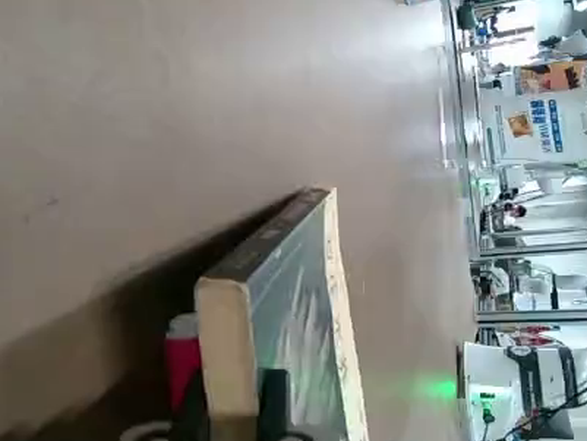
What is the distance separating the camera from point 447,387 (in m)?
0.921

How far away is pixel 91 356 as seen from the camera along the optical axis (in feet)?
0.488

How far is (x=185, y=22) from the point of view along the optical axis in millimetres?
213

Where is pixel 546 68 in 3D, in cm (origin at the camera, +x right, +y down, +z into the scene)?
(60.6, -36.6, 137.4)

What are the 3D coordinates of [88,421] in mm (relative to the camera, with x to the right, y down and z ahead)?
(-53, 52, 146)

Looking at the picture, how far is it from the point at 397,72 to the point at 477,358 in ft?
2.213

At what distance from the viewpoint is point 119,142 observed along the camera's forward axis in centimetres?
16.8

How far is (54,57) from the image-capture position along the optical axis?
14.5 centimetres

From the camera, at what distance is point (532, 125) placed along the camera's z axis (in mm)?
1302

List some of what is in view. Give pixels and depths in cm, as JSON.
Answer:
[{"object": "book", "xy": [286, 308], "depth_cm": 16.8}]

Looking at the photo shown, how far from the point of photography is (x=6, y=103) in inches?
5.07

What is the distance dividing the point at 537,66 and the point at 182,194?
1.389m

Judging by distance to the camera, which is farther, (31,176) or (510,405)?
(510,405)

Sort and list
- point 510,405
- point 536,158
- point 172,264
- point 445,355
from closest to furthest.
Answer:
point 172,264 → point 445,355 → point 510,405 → point 536,158

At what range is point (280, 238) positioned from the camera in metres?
0.175

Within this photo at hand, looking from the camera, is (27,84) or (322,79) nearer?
(27,84)

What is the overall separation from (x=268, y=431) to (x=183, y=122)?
125 mm

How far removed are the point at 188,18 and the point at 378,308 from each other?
33.2 cm
